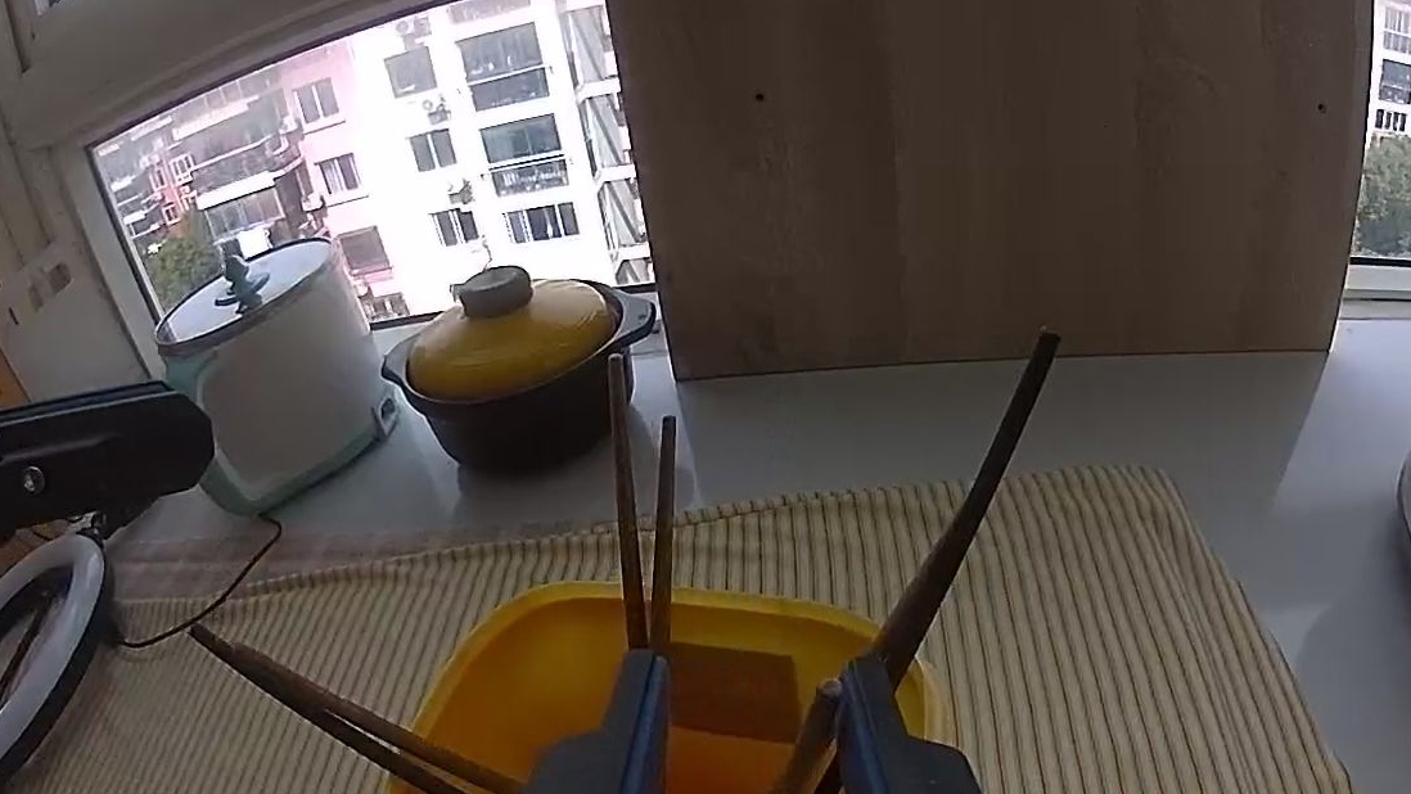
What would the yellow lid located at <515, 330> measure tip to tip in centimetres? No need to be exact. 14 centimetres.
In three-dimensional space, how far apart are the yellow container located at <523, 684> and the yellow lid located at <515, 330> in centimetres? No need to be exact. 30 centimetres.
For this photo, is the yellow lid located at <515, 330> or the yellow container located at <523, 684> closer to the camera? The yellow container.
